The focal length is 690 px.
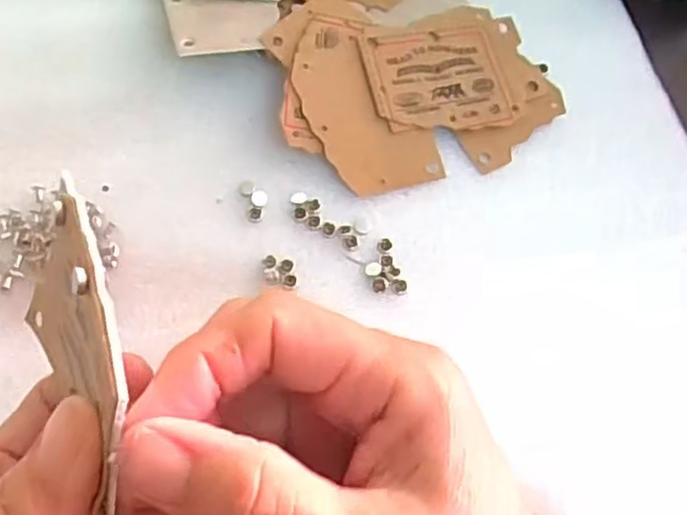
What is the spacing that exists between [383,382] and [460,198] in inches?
6.19

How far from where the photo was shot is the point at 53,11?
0.334m

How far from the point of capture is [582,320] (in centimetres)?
28.8

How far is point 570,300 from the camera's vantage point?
292 mm

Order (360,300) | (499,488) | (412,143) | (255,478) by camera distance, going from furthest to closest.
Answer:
(412,143), (360,300), (499,488), (255,478)

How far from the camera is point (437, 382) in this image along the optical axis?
0.164m

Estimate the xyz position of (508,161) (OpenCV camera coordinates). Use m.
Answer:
(0.074, -0.043, 0.312)

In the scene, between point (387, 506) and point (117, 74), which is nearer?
point (387, 506)

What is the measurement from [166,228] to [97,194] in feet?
0.108

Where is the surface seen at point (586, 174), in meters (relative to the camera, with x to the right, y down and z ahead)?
(0.110, -0.038, 0.315)

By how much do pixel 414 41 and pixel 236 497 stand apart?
242 mm

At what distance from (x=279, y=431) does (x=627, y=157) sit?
0.215 m

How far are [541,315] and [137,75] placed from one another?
0.696ft

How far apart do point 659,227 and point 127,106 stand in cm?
24.5

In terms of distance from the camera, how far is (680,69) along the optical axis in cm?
35.5

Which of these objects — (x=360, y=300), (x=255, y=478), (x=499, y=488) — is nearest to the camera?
(x=255, y=478)

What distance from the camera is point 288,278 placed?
281 millimetres

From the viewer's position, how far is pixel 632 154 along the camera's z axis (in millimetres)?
319

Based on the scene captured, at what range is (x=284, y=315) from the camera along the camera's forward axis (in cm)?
16.7

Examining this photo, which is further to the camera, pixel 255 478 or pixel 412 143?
pixel 412 143

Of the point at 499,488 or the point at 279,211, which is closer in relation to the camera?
the point at 499,488

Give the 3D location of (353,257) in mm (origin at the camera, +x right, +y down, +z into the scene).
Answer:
(4, 0, 290)

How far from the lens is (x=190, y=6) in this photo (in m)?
0.317
